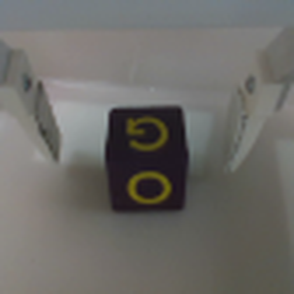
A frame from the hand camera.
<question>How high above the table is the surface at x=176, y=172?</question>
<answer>3 centimeters</answer>
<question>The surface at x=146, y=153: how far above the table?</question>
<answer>4 centimeters</answer>
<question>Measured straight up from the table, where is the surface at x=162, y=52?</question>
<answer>2 centimeters</answer>
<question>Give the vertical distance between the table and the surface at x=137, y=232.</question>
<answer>0 centimeters</answer>
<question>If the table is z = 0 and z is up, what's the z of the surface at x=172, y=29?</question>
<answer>4 centimeters</answer>
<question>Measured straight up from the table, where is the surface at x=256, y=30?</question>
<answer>4 centimeters</answer>
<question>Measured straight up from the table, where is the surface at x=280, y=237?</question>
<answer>0 centimeters</answer>
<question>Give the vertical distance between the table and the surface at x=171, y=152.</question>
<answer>4 centimeters</answer>
